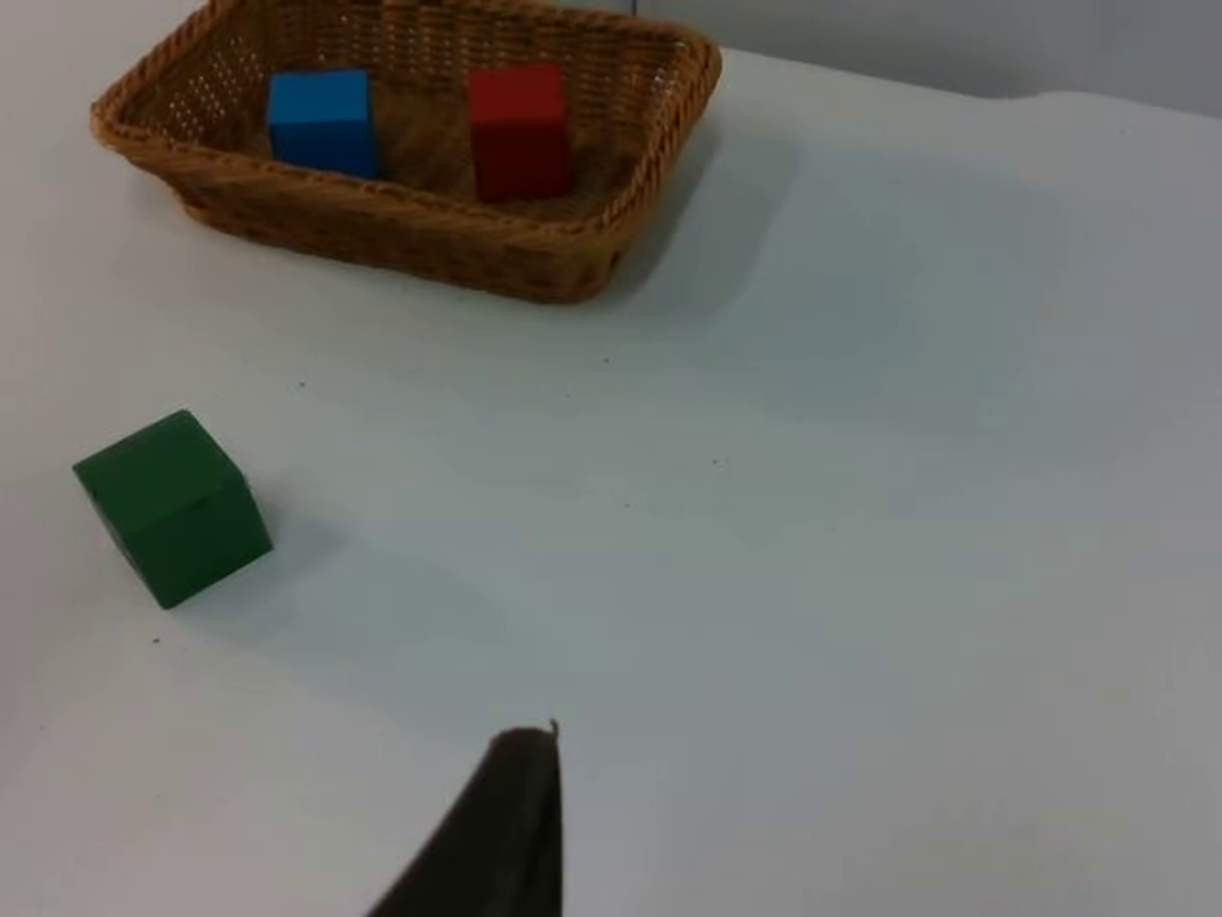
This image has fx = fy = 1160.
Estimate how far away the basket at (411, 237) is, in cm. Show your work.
Physical size ≈ 29.4 cm
Edges: (131, 68), (669, 176)
Size in the image = √((669 - 131)² + (176 - 68)²) = 549 px
Distance = focal length · physical size / size in the image = 1160 · 29.4 / 549 = 62.1 cm
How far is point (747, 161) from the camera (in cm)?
66.6
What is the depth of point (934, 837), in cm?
40.1
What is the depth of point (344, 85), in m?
0.607
